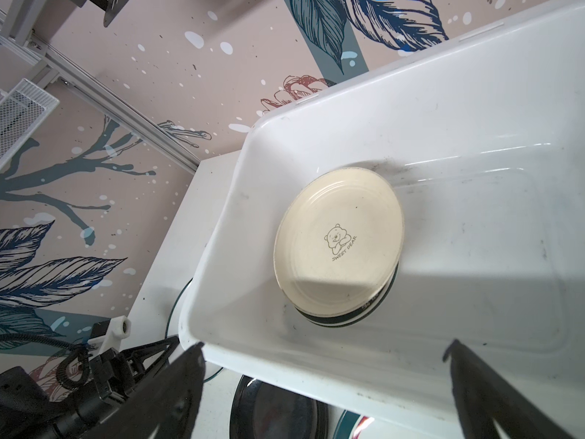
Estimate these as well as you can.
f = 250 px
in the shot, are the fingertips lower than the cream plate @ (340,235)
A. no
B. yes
B.
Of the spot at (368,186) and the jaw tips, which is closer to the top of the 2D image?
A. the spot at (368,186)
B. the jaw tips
A.
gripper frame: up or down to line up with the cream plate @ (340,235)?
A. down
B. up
A.
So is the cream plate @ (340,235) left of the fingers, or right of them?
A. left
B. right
B.
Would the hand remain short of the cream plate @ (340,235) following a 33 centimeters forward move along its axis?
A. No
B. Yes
A.
